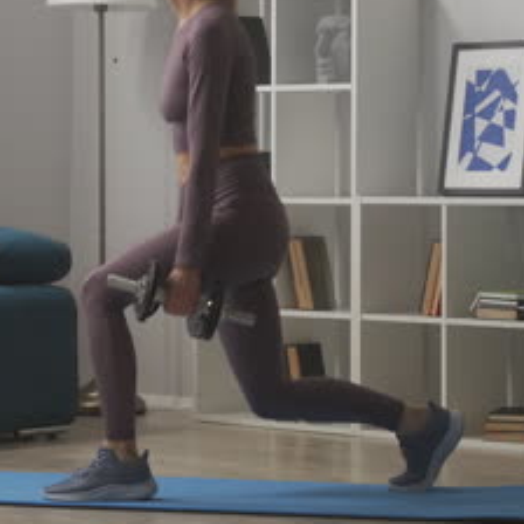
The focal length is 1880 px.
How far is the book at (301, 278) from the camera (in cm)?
581.2
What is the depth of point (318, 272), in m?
5.832
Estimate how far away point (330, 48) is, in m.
5.723
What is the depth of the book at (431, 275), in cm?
552.0
